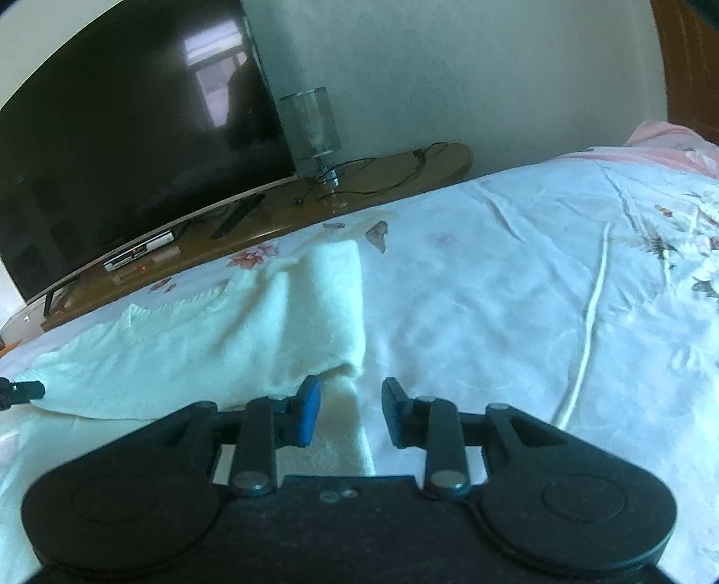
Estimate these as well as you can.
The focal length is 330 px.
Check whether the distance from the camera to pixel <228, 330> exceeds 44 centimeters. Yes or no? no
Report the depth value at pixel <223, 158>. 71.8 centimeters
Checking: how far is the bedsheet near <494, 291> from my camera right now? 22.1 centimeters
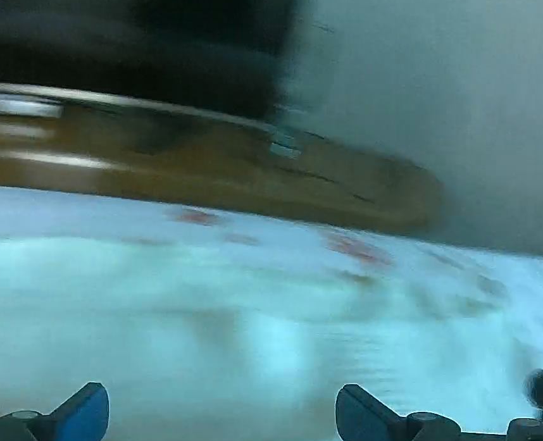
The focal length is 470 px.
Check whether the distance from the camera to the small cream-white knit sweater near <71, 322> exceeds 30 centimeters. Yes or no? no
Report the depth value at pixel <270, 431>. 19.1 centimeters
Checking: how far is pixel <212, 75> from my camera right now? 76.2 centimeters
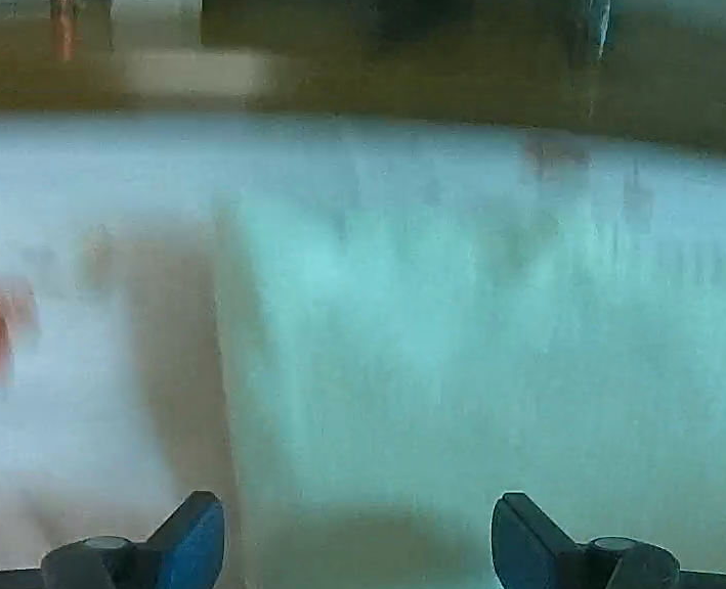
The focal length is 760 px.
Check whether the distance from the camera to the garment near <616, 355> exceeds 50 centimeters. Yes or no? no
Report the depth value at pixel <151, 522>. 14.7 centimeters
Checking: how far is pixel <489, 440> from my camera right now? 17.7 centimeters
